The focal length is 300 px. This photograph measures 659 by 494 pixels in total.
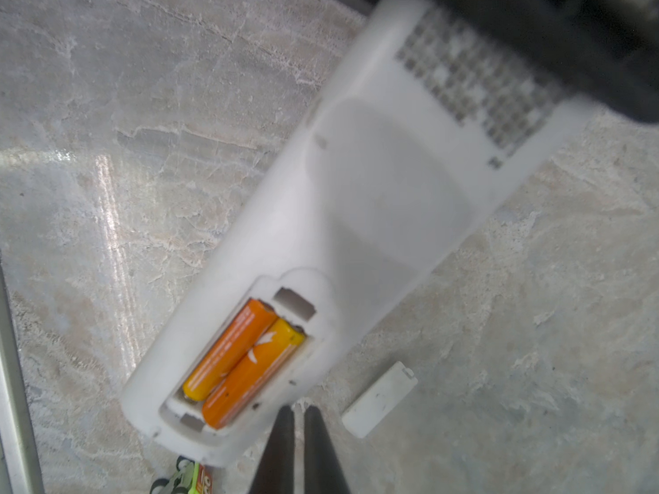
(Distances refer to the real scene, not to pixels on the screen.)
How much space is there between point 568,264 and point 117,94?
35.7cm

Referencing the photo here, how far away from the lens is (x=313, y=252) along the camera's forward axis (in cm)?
7.2

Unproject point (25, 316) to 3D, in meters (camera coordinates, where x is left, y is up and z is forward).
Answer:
(0.181, -0.039, 0.159)

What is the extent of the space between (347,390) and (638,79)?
0.21 meters

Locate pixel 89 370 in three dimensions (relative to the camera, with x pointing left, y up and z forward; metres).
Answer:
(0.150, -0.072, 0.170)

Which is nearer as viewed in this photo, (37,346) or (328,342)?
(328,342)

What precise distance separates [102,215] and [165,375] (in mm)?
135

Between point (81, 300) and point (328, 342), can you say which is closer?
point (328, 342)

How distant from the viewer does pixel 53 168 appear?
6.27 inches

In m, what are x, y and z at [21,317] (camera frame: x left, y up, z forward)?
(0.183, -0.039, 0.158)

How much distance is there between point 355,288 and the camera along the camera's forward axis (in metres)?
0.08

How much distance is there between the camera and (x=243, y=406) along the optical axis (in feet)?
0.29

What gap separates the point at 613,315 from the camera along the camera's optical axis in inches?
11.49

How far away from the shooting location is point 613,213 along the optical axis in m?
0.28

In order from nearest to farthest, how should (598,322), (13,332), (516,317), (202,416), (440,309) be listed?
(202,416)
(13,332)
(440,309)
(516,317)
(598,322)

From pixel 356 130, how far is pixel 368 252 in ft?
0.09

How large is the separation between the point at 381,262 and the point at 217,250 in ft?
0.14

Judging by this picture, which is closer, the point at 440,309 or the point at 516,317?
the point at 440,309

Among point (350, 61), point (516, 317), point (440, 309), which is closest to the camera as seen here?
point (350, 61)

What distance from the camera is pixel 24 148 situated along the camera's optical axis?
15.4 centimetres

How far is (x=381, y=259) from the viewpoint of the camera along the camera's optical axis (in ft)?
0.24

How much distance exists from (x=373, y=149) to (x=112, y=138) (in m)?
0.18

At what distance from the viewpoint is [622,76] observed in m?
0.06
